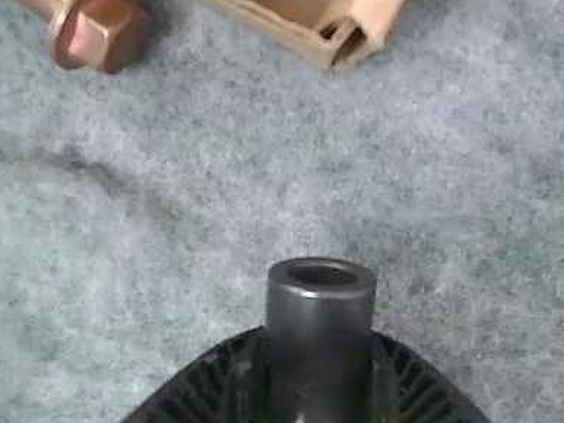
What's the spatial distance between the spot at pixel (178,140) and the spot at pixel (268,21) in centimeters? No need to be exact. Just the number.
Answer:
4
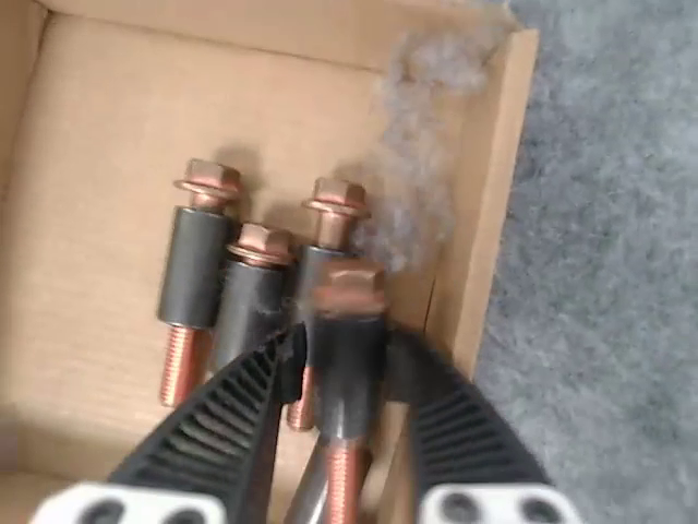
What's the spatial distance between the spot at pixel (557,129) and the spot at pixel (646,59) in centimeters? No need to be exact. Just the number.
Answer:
4
